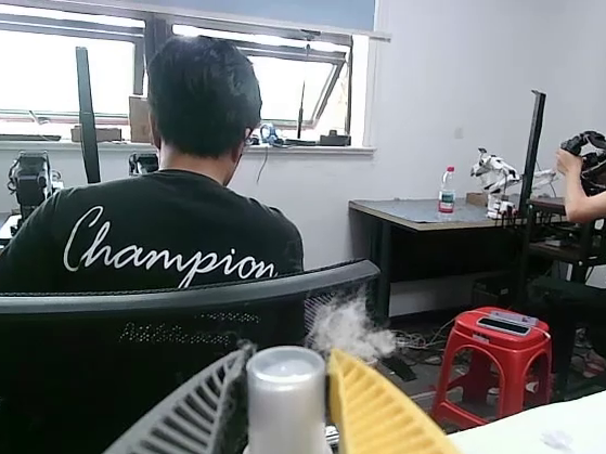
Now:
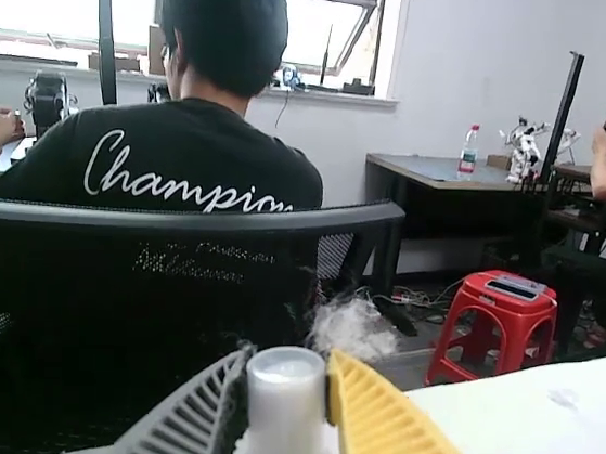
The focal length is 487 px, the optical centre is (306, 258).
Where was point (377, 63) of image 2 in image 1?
[351, 114]
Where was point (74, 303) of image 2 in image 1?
[60, 386]
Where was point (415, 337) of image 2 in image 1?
[415, 381]
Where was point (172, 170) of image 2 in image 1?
[153, 241]
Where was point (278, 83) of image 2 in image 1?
[256, 141]
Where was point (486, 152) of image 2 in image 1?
[464, 190]
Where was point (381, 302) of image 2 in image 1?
hidden
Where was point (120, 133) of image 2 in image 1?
[100, 210]
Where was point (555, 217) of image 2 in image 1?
[537, 249]
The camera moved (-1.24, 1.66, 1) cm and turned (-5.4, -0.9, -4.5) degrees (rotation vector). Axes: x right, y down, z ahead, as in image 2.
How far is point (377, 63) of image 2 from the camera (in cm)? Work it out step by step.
In image 1: (351, 114)
Lens distortion: small
Corrected for the turn = (351, 114) rotated by (5.4, 0.9, 4.5) degrees = (374, 67)
Disparity in y = 67 - 63 = 4 px, too small to triangulate
Estimated depth: about 254.4 cm
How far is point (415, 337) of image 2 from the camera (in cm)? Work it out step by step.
In image 1: (415, 381)
Lens distortion: small
Corrected for the turn = (415, 381) rotated by (5.4, 0.9, 4.5) degrees = (413, 342)
Disparity in y = 342 - 337 = 5 px, too small to triangulate
Estimated depth: about 234.4 cm
